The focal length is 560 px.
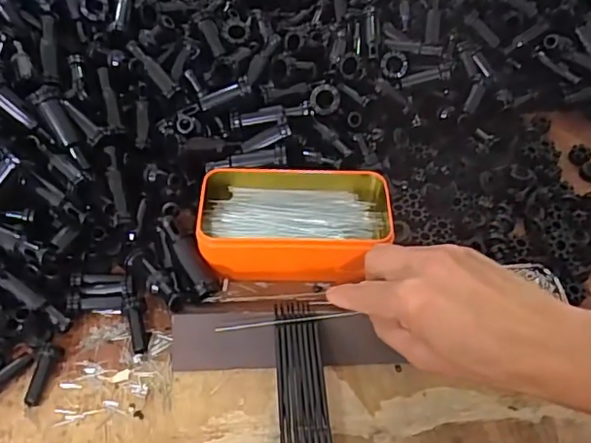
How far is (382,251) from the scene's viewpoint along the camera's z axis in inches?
13.89

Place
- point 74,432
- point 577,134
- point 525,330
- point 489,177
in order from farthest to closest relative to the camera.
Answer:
point 577,134
point 489,177
point 74,432
point 525,330

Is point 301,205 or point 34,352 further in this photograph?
point 301,205

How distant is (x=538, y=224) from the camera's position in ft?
1.493

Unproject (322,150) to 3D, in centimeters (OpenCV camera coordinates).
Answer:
(2.2, -6.0, 46.8)

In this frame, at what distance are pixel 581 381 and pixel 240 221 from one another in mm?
262

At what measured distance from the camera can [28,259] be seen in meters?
0.375

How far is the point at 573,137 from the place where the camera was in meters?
0.550

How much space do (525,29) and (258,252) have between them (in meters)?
0.378

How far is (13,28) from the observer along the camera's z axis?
1.617ft

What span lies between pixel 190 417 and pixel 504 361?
0.646ft

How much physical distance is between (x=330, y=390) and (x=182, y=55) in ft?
1.012

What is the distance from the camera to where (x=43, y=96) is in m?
0.415

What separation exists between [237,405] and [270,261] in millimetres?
108

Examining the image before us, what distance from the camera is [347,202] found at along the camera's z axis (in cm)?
45.4

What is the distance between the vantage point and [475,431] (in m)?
0.366

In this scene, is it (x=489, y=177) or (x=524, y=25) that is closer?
(x=489, y=177)

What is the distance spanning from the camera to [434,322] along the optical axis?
30.6 centimetres

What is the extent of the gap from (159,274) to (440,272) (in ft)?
0.653

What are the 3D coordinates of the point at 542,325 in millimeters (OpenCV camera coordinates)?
(132, 56, 298)

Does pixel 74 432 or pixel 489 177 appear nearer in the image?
pixel 74 432

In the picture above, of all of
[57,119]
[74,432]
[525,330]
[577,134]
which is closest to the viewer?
[525,330]

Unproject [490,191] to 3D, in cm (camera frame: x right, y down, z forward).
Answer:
(16.4, -2.5, 47.1)
